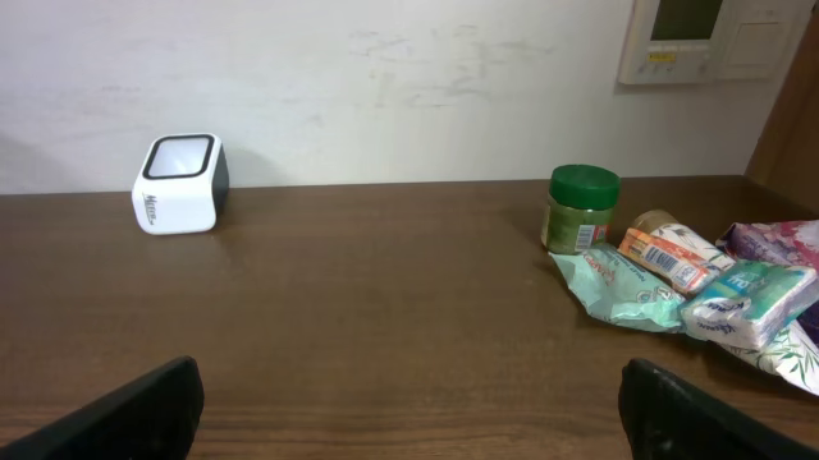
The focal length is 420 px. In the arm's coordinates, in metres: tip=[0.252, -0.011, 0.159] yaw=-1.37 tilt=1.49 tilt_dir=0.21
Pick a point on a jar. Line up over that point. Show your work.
Jar: at (579, 207)
Where the gripper would land: below the picture
Offset right in the picture ≈ 0.165 m
Offset up in the picture ≈ 0.303 m
Picture right, in the arm's axes = (cos(yaw), sin(yaw)) = (cos(-1.37), sin(-1.37)) = (0.199, -0.980)
Picture up, in the arm's axes = (-sin(yaw), cos(yaw)) = (0.980, 0.199)
Move = offset right * picture right + offset up * picture up = 0.165 * (0.199, -0.980) + 0.303 * (0.980, 0.199) = (0.330, -0.101) m
Goal = tip + move = (0.252, -0.011) + (0.330, -0.101) = (0.582, -0.112) m
Distance to move = sqrt(0.330^2 + (-0.101)^2) = 0.345 m
Lined up to begin with (within 0.02 m)? 0.345 >= 0.02, so no
